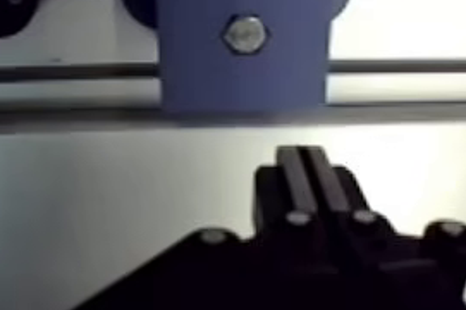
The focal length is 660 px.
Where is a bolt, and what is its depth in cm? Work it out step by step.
Position in the image: (246, 33)
Edges: (222, 35), (267, 35)
Apparent span = 267 - 222 = 45 px
Physical span ≈ 1.9 cm
Distance = focal length · physical span / apparent span = 660 · 1.9 / 45 = 27.9 cm
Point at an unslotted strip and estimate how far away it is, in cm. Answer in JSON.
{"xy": [398, 26], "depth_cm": 35.0}
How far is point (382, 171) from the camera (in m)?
0.39
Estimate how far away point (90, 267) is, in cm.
42.9
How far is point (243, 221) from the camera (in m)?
0.41
